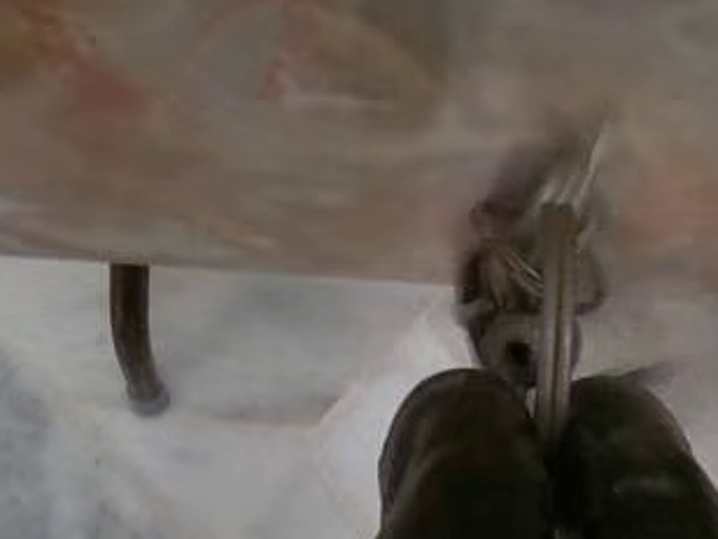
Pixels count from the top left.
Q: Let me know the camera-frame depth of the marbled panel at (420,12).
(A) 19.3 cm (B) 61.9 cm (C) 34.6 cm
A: (A)
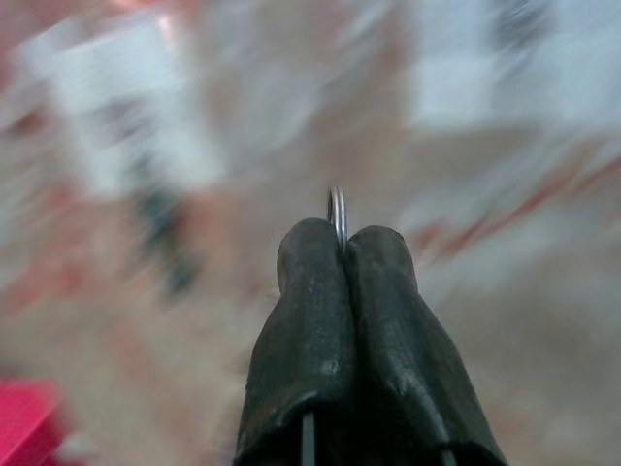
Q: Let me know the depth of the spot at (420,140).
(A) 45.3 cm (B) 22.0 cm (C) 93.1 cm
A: (B)
